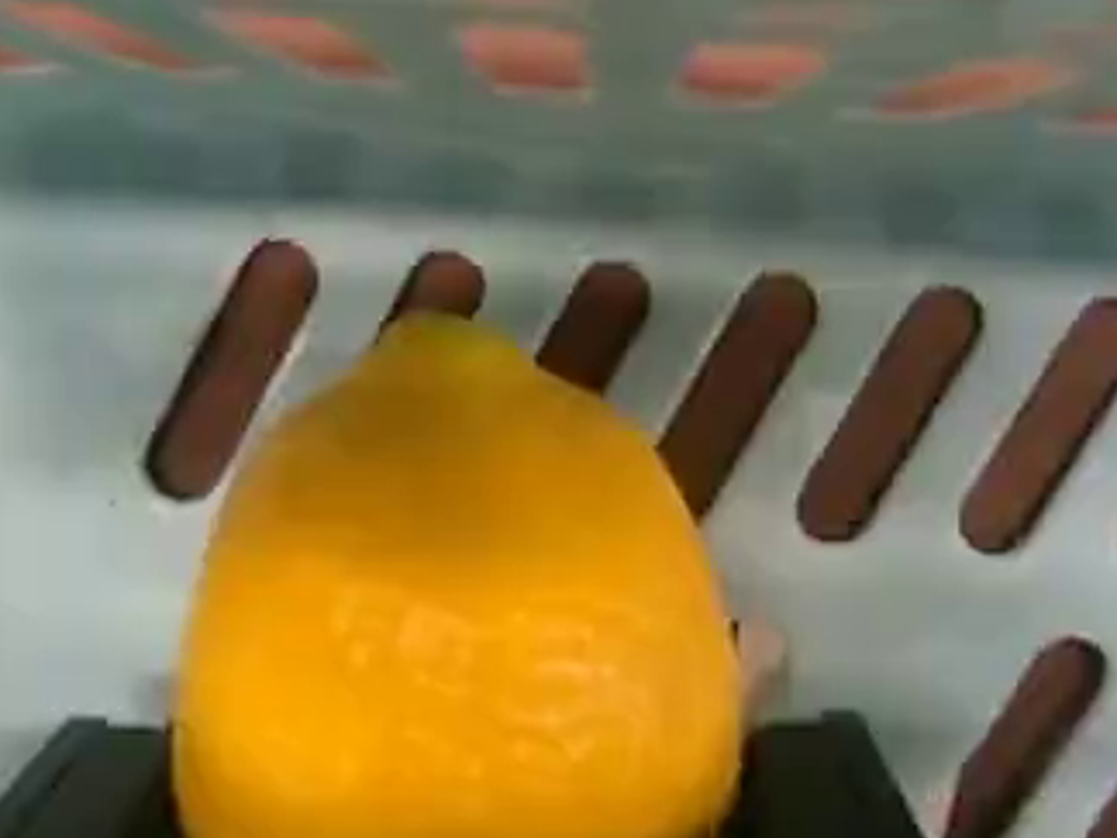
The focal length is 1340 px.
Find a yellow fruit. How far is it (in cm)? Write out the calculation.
Position in the image: (456, 674)
Edge pixels: (184, 657), (732, 784)
Size in pixels = √((732 − 184)² + (784 − 657)²) = 563 px
Physical size ≈ 5.1 cm
Depth = focal length × physical size / size in pixels = 1340 × 5.1 / 563 = 12.1 cm
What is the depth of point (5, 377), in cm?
17.5
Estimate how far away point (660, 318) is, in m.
0.174
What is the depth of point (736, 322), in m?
0.174
